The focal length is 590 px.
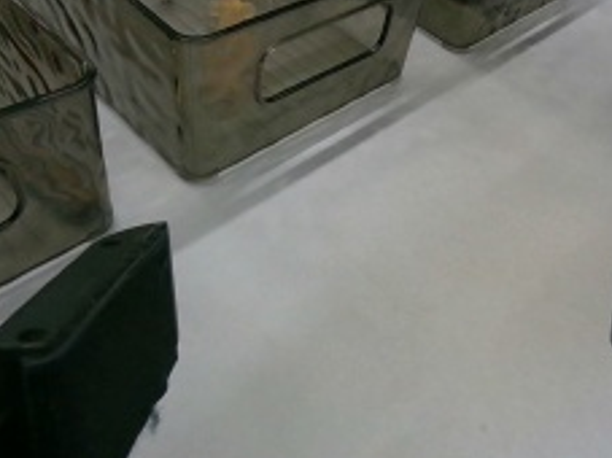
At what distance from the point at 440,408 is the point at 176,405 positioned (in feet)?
0.31

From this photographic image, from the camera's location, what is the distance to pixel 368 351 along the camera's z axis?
0.23 meters

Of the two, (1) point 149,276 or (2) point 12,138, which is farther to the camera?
(2) point 12,138

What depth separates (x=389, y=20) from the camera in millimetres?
287

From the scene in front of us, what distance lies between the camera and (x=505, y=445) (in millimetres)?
206

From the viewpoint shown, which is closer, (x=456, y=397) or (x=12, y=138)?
(x=12, y=138)

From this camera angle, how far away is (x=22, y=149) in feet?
0.62

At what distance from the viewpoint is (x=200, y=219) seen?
257 millimetres

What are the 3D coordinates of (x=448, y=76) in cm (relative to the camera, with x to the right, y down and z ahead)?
(8.6, -9.2, 34.4)

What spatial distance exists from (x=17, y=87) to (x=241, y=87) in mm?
100

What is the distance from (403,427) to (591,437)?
7.2 cm

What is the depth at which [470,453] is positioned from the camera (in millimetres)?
203

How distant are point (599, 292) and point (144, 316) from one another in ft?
0.75

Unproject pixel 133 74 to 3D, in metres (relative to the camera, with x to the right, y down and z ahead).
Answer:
(-0.073, -0.066, 0.254)

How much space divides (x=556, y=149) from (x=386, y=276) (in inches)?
5.47

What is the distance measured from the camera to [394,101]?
0.32 meters

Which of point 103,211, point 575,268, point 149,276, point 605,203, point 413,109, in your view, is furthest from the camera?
point 413,109

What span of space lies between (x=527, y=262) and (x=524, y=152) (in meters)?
0.08

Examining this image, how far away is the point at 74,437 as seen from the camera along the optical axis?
6.9cm

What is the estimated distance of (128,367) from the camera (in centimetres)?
8.2

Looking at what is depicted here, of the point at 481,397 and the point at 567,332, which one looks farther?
the point at 567,332

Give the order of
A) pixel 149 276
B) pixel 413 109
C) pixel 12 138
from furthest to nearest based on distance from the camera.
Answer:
1. pixel 413 109
2. pixel 12 138
3. pixel 149 276

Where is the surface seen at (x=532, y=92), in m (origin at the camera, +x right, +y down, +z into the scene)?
(0.138, -0.083, 0.345)
